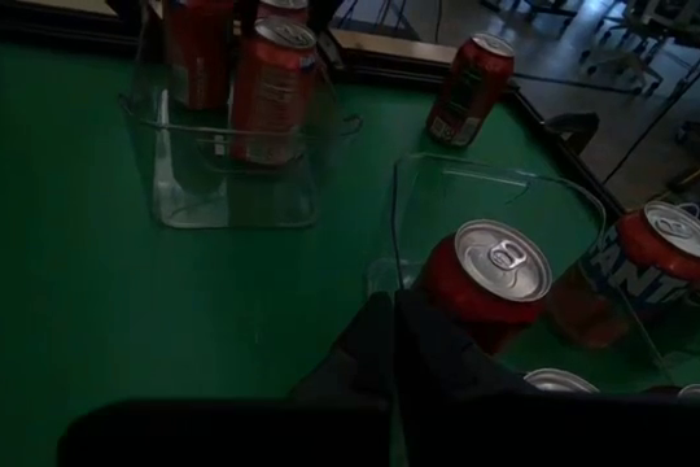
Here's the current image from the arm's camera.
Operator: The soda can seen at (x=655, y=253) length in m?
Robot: 0.130 meters.
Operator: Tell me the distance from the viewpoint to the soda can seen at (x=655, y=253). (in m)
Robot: 0.288 meters.
